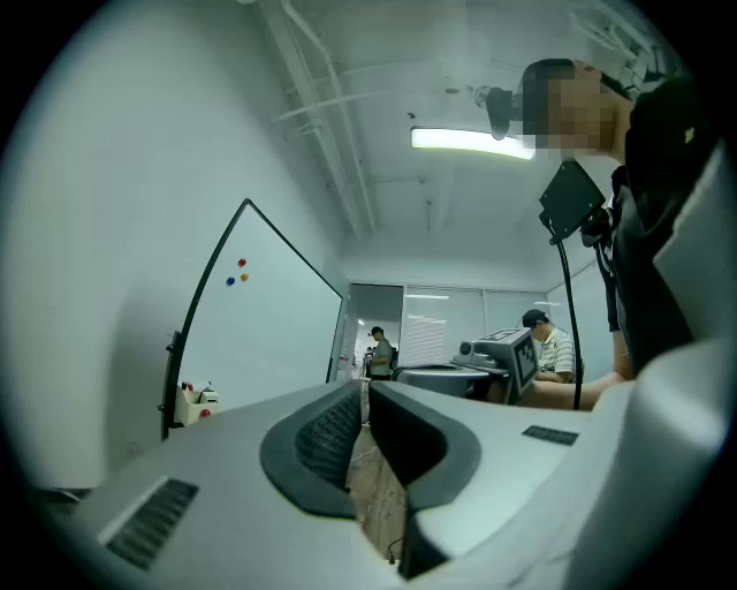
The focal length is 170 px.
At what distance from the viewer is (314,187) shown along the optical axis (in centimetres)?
185.2

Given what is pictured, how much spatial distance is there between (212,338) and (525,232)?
3.97m

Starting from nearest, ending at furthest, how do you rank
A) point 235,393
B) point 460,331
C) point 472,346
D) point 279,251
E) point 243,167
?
1. point 472,346
2. point 235,393
3. point 279,251
4. point 243,167
5. point 460,331

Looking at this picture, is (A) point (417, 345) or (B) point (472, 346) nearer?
(B) point (472, 346)

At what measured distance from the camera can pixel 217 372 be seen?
44.2 centimetres

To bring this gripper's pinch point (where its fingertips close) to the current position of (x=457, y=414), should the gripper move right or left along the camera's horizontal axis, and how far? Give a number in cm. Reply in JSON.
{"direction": "right", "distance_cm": 3.2}

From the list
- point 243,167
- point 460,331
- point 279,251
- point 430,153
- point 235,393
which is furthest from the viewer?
point 460,331

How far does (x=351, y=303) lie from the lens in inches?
106.68

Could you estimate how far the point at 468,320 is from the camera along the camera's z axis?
215.0cm

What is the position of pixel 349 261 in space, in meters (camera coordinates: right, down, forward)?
(-0.301, -0.540, 2.771)

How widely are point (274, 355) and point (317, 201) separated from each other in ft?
6.24

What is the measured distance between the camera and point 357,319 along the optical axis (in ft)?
8.71

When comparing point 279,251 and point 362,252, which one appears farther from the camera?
point 362,252

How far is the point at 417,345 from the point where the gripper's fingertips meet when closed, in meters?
2.25

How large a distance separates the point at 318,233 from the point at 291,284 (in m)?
1.43

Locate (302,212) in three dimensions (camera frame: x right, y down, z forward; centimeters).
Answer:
(-70.2, -87.3, 169.1)

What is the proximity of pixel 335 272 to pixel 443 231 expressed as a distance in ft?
6.22

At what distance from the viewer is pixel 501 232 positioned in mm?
2451

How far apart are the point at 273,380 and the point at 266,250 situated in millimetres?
587

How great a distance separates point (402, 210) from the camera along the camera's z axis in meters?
2.55

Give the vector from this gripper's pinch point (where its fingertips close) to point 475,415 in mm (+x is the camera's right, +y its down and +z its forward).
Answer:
(39, 0, -49)

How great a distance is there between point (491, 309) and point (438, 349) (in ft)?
3.13

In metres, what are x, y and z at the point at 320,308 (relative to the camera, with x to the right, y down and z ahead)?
(-0.319, 0.095, 1.142)

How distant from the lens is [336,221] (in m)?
2.55

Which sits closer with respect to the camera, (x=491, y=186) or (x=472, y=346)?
(x=472, y=346)

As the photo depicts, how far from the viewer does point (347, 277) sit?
2.68 metres

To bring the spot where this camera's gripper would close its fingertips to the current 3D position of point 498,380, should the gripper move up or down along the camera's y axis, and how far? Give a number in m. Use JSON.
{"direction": "down", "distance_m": 0.035}
